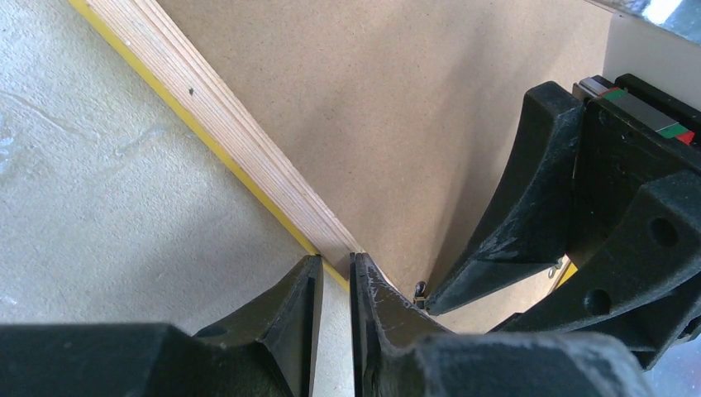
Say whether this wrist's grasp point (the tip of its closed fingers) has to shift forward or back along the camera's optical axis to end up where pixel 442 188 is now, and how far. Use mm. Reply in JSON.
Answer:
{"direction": "forward", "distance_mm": 51}

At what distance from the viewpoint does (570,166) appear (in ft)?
0.463

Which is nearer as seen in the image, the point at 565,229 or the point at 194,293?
the point at 194,293

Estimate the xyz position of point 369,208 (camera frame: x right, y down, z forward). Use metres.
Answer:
(0.007, 0.003, 0.174)

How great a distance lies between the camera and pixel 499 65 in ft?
0.694

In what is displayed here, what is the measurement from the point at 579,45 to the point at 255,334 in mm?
296

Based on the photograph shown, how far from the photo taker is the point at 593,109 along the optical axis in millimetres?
122

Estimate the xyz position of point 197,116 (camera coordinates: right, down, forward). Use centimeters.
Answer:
(-5.1, -2.8, 11.4)

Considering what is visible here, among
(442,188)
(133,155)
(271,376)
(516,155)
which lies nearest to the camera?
(271,376)

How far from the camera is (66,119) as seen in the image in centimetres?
10.7

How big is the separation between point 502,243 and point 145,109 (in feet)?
0.498

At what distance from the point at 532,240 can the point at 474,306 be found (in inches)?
2.93

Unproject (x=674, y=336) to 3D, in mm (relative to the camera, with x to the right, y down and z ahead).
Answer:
(107, 45, 118)

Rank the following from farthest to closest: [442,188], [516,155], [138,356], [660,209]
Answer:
[442,188] > [516,155] > [660,209] > [138,356]

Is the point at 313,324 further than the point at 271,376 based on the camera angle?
Yes

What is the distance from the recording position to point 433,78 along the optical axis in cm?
18.4

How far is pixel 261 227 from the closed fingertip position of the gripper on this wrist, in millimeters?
34

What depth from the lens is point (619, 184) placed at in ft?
0.403

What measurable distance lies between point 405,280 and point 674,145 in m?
0.127

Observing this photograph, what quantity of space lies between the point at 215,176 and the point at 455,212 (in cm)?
13.5

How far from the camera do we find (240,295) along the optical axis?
14.6cm

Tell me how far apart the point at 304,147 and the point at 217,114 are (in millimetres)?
43

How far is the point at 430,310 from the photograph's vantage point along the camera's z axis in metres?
0.187

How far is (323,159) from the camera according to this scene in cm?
15.6

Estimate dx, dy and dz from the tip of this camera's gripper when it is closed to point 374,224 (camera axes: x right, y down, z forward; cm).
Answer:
(1.7, -1.4, 2.9)

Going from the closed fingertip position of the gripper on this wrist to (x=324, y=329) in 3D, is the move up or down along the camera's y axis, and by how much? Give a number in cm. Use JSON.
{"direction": "down", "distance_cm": 3.7}

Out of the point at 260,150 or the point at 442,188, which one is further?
the point at 442,188
